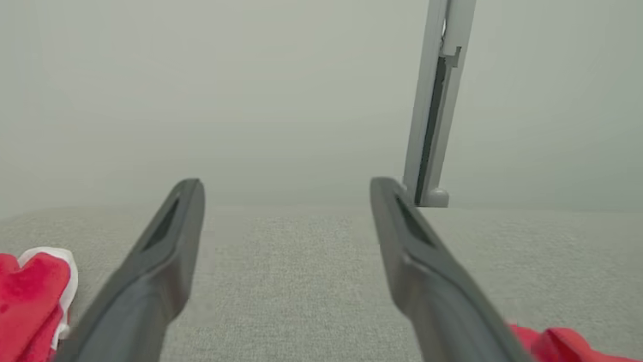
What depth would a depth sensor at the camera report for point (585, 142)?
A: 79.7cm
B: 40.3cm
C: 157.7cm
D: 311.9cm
A
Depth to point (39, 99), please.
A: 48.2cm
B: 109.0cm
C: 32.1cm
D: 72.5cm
D
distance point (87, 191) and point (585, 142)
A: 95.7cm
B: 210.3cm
A
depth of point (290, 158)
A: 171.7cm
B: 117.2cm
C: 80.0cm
C
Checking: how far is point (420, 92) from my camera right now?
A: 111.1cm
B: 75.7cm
B
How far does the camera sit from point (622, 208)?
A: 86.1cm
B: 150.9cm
A
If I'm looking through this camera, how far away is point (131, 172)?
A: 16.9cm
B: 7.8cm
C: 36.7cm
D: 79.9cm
D
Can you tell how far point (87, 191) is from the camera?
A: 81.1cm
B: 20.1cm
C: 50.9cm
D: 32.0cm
A
